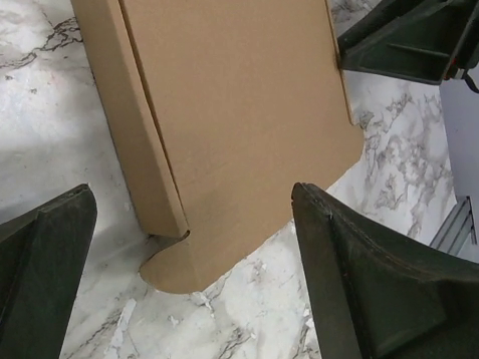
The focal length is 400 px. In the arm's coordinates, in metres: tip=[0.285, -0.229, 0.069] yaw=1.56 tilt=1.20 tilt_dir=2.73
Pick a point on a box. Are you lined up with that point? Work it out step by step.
Box: pixel (210, 45)
Going straight down, the gripper lands at: (109, 195)
Gap right in the picture ~ 0.033 m
Gap up in the picture ~ 0.075 m
Picture right, in the arm's axes = (cos(yaw), sin(yaw)) = (cos(1.56), sin(1.56)) = (0.011, 1.000)
Picture up, in the arm's axes = (-sin(yaw), cos(yaw)) = (-1.000, 0.011)
Move = gap right * picture right + gap up * picture up = 0.033 * (0.011, 1.000) + 0.075 * (-1.000, 0.011) = (-0.075, 0.034) m
New position = tip + move = (0.285, -0.229) + (-0.075, 0.034) = (0.210, -0.195) m
Length of the move = sqrt((-0.075)**2 + 0.034**2) = 0.082 m
Lined up (within 0.02 m)? 0.082 >= 0.02, so no
